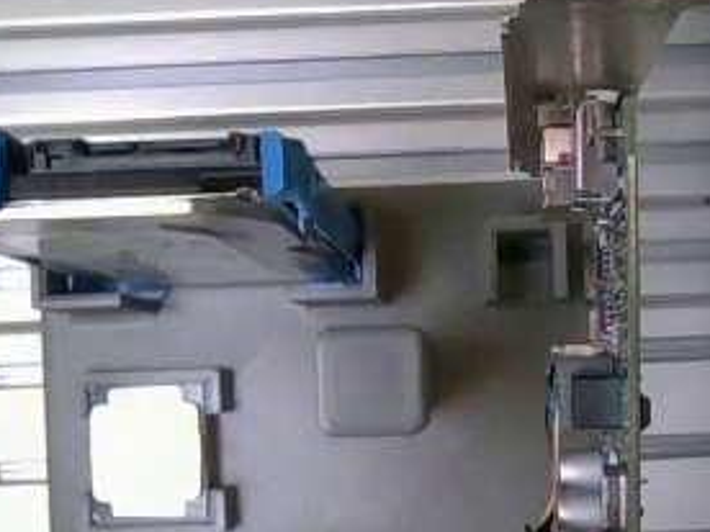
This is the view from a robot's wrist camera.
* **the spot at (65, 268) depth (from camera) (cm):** 37.2
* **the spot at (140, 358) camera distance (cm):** 41.7
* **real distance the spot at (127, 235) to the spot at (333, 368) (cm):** 7.3
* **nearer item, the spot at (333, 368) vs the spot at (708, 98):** spot at (333, 368)
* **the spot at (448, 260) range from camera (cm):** 40.4
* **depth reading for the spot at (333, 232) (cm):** 32.6
